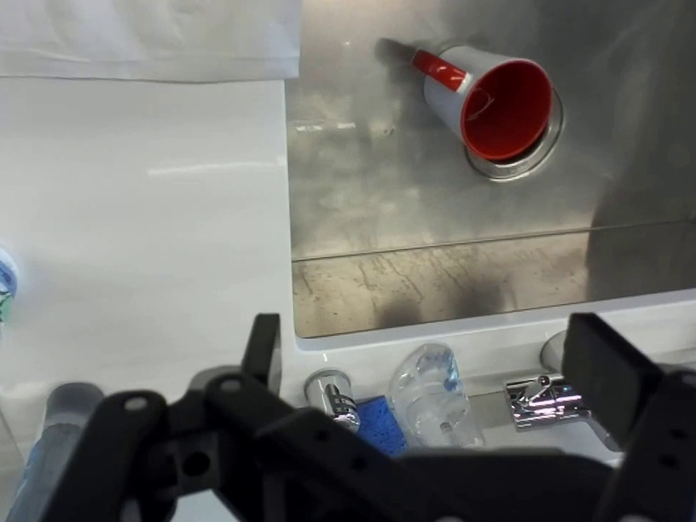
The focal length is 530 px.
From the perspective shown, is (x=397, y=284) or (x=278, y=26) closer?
(x=278, y=26)

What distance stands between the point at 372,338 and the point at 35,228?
29.3cm

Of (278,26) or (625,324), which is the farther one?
(625,324)

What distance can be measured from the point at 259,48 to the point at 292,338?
0.244 m

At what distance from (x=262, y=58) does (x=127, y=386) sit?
30.0cm

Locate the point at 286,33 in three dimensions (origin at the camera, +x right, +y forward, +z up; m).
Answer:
(-0.039, 0.334, 0.143)

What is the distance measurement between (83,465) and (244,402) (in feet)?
0.103

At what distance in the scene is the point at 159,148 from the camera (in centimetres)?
35.6

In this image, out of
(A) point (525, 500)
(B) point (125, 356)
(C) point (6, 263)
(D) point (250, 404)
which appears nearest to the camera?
(A) point (525, 500)

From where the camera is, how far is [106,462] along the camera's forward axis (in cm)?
8.9

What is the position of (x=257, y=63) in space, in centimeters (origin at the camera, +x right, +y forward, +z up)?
(-5.8, 33.8, 12.6)

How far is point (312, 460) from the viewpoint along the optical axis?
8.5 centimetres

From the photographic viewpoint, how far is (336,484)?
0.262ft

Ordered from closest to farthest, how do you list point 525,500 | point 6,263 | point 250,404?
point 525,500
point 250,404
point 6,263

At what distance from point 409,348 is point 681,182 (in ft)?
1.464

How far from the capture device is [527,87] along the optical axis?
49.8cm

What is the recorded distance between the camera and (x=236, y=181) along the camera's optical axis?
38.1 centimetres

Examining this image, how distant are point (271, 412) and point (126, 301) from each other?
0.349 meters

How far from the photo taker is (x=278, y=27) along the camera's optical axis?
1.086ft

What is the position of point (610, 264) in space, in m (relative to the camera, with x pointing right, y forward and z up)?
(0.301, 0.627, -0.005)

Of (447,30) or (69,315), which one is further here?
(447,30)

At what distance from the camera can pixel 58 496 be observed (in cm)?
8.1

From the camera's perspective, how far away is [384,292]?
22.41 inches
